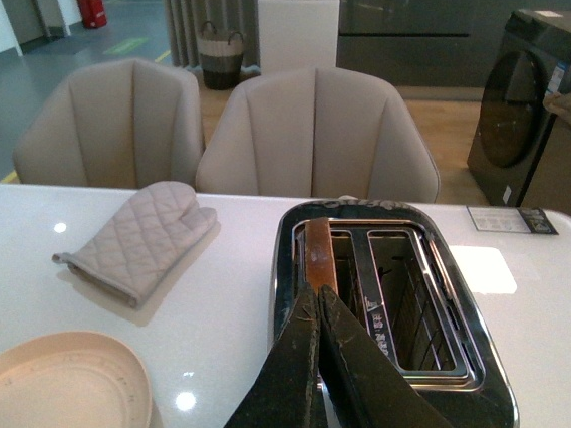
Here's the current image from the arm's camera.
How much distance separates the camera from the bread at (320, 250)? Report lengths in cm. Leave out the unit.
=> 30.8
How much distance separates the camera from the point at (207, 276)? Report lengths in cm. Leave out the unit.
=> 59.4
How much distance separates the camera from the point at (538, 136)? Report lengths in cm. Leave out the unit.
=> 167.9
